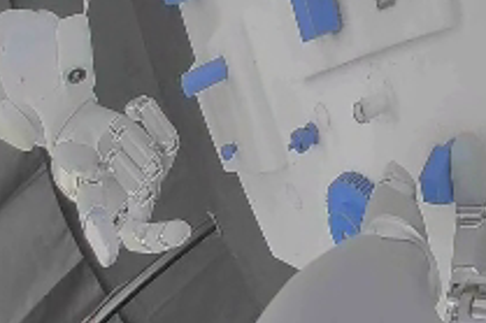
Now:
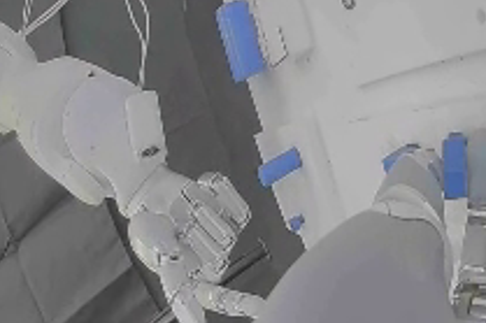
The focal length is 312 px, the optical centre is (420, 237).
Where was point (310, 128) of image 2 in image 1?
[235, 29]
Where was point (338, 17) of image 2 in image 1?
out of view
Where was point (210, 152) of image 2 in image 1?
hidden
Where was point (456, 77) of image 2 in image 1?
out of view
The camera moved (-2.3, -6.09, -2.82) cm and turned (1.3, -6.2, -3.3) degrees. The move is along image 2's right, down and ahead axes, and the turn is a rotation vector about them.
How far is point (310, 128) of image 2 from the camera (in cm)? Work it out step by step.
Match in image 1: (235, 29)
Lens distortion: too large to triangulate
Estimated depth ≈ 24.4 cm
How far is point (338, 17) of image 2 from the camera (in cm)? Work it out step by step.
Match in image 1: out of view, so can't triangulate
Estimated depth ≈ 16.0 cm
